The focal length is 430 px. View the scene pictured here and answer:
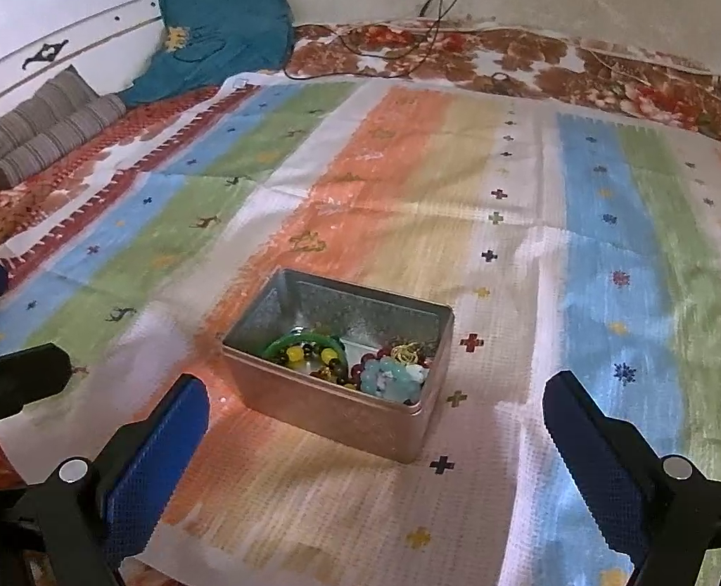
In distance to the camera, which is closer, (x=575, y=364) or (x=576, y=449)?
(x=576, y=449)

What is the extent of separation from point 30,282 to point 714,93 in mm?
1324

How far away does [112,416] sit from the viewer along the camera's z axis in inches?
11.77

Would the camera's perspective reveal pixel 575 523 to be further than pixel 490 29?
No

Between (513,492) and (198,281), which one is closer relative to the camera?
(513,492)

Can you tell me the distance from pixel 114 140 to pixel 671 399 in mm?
958

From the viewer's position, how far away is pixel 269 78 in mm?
872

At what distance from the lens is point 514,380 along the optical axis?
306mm

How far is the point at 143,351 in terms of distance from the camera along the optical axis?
0.351m

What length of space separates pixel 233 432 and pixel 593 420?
27.0 cm

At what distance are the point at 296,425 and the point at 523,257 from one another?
271 mm

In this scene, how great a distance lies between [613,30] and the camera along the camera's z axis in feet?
2.542

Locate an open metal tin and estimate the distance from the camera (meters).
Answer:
[342,416], 0.265 meters

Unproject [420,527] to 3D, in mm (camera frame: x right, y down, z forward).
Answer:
(35, 144, 235)

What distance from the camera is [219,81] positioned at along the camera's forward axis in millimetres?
886

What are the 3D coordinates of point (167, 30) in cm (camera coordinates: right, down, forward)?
(-56.5, -73.4, 98.1)

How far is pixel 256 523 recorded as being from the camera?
0.240m

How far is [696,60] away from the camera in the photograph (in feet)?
2.331
